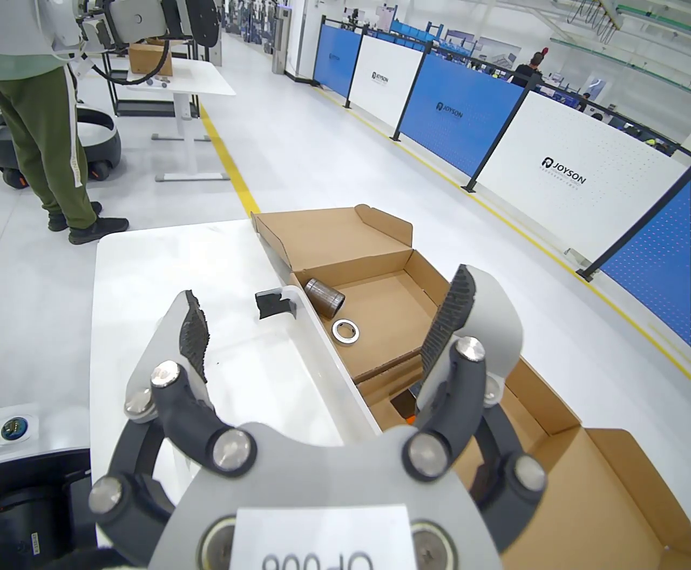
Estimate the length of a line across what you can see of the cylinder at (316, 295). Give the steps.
Actual size ~ 7.4 cm
Endpoints: (304, 287), (339, 309)
Size in the image = sqrt((339 - 304)**2 + (309 - 287)**2) = 41 px
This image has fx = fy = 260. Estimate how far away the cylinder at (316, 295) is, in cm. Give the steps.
Distance from the camera = focal length * actual size / size in the image = 260 * 7.4 / 41 = 46.9 cm
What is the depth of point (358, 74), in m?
4.058
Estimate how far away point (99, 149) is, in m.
1.492
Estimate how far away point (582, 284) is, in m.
2.042
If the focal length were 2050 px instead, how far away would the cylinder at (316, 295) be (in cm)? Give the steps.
Distance from the camera = focal length * actual size / size in the image = 2050 * 7.4 / 41 = 370.0 cm
